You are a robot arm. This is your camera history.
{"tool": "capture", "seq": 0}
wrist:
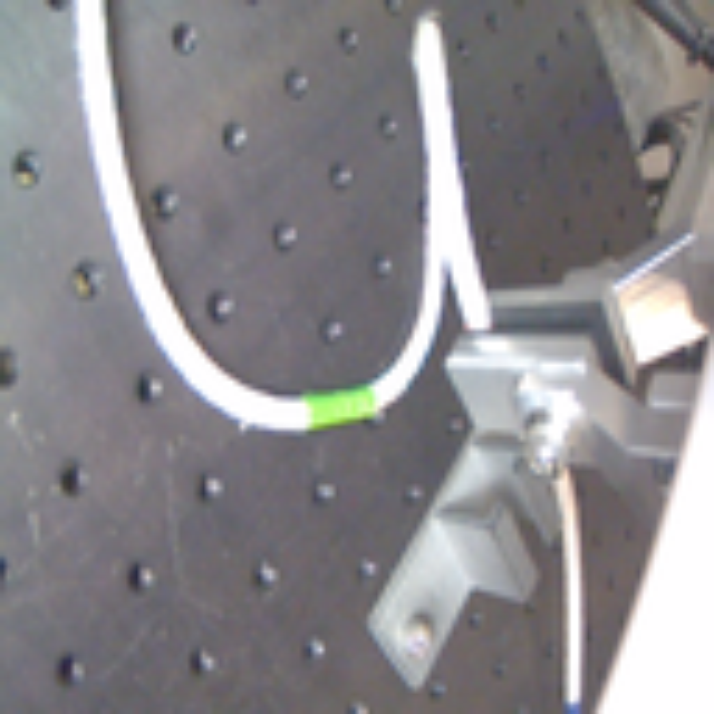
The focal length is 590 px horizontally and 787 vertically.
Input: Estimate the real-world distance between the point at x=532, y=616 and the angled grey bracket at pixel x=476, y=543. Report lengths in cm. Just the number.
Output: 6.5
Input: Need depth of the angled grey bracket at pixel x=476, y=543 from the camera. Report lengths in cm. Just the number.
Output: 18.1
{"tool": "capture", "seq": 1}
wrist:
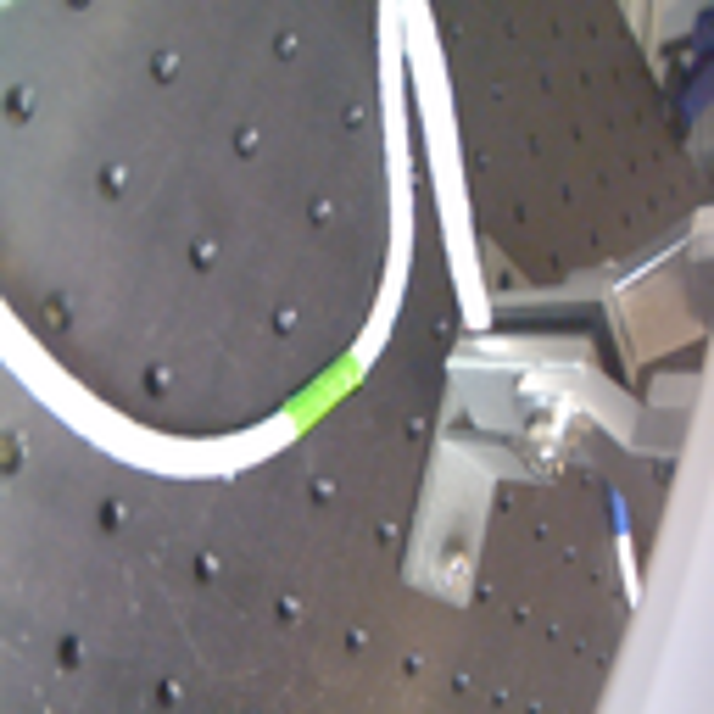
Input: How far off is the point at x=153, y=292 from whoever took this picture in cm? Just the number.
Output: 12.6
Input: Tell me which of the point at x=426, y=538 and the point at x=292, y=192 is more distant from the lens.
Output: point at x=426, y=538
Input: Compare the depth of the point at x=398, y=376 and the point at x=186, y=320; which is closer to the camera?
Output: point at x=186, y=320
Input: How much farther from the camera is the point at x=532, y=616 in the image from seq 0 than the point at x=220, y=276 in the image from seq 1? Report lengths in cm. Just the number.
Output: 8.7
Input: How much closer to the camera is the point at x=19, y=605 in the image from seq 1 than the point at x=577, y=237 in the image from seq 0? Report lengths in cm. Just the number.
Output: 14.3
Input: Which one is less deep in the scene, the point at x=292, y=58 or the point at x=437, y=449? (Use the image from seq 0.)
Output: point at x=292, y=58
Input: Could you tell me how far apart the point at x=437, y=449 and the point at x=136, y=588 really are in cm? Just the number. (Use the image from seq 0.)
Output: 10.3
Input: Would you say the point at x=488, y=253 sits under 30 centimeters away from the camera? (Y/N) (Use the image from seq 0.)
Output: Y.
